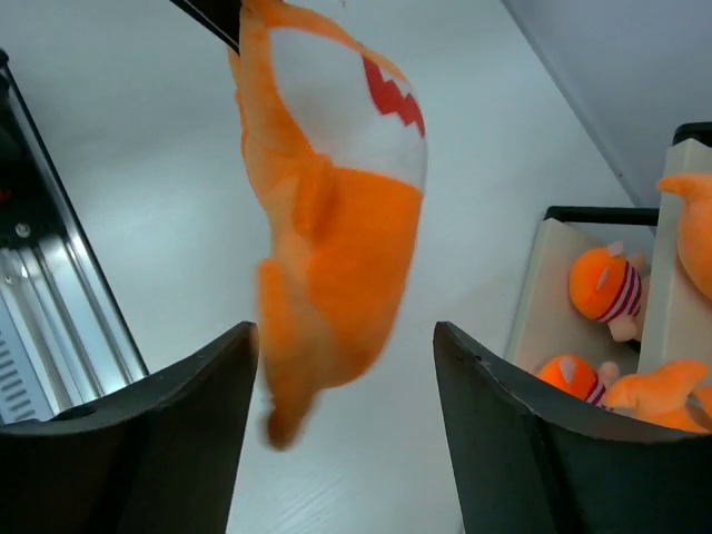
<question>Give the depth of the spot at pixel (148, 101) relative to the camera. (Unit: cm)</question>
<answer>53.9 cm.</answer>
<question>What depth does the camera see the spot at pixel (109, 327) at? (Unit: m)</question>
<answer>0.465 m.</answer>
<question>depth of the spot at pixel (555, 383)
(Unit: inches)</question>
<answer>18.1 in.</answer>
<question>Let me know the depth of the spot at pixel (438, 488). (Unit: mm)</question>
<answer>493 mm.</answer>
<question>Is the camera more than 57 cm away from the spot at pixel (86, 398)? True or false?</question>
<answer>False.</answer>
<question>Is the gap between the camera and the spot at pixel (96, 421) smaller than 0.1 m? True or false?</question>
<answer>True.</answer>
